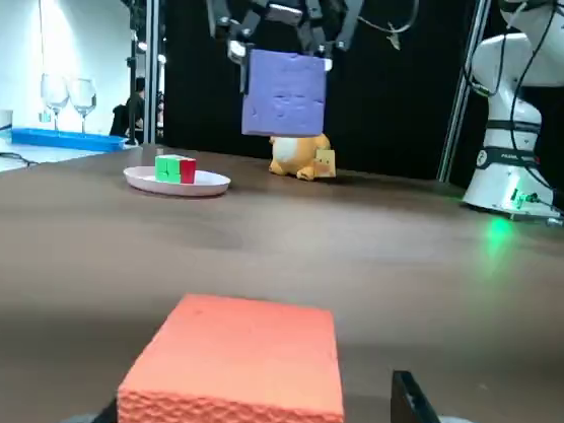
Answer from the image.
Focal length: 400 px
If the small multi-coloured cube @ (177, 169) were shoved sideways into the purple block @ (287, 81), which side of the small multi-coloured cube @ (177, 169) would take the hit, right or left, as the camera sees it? right
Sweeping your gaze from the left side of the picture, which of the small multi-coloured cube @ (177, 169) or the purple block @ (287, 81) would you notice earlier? the small multi-coloured cube
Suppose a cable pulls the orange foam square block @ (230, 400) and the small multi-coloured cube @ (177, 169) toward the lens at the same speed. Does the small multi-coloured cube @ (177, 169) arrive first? no
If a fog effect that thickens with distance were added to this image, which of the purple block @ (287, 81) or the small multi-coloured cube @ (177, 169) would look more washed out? the small multi-coloured cube
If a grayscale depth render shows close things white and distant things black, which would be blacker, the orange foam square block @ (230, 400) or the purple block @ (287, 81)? the purple block
